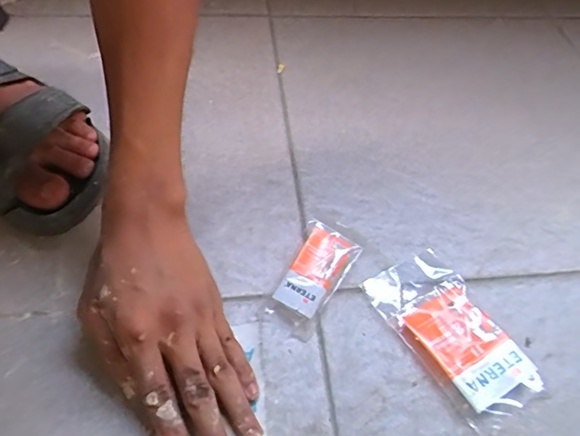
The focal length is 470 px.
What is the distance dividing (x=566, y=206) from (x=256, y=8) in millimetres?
438

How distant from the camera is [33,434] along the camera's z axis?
303 millimetres

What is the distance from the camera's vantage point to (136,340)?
0.286m

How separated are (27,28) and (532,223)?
57.9 cm

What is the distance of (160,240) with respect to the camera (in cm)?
32.7

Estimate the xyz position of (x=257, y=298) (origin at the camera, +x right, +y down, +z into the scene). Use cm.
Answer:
(-2.5, 6.3, 36.9)

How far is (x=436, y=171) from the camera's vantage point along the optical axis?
1.500ft

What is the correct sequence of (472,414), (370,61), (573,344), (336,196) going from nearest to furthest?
(472,414) → (573,344) → (336,196) → (370,61)

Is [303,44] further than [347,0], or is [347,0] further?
[347,0]

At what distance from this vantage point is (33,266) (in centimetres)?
37.2

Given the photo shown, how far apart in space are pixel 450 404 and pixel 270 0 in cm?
53.1

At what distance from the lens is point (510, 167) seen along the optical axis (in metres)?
0.465

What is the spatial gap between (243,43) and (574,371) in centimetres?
48.0

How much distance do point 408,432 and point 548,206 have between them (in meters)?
0.256

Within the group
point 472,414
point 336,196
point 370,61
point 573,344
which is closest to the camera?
point 472,414

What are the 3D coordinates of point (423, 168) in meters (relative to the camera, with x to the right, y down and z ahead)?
(0.131, -0.049, 0.457)

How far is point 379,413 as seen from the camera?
32.5 centimetres

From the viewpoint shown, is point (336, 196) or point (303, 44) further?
point (303, 44)

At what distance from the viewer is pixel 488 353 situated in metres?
0.339

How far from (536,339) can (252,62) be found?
40.6cm

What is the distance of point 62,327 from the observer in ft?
1.123

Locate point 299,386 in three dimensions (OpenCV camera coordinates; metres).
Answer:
(0.007, 0.119, 0.335)

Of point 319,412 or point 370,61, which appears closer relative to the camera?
point 319,412
